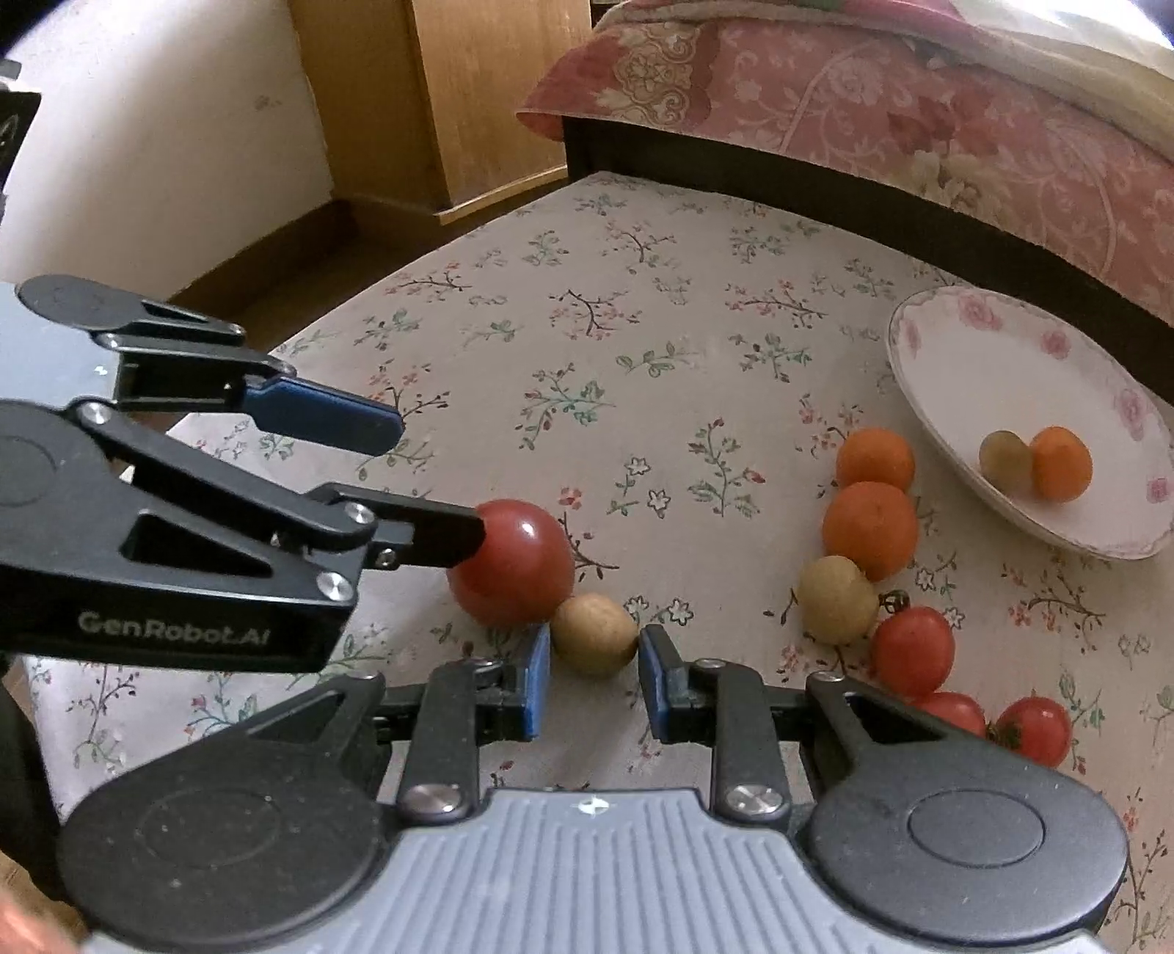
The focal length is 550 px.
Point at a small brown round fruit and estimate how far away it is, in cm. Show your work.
Pixel: (593, 630)
Edges: (561, 605), (627, 664)
Apparent span = sqrt((627 - 561)^2 + (664 - 605)^2) = 89 px
True span: about 2.6 cm
Depth = focal length * true span / apparent span = 550 * 2.6 / 89 = 16.1 cm
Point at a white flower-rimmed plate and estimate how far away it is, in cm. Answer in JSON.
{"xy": [980, 362], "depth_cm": 23.5}
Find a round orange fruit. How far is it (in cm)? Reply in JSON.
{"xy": [870, 521], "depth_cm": 16.8}
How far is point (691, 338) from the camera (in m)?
0.27
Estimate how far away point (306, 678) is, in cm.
17.6
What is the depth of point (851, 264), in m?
0.32
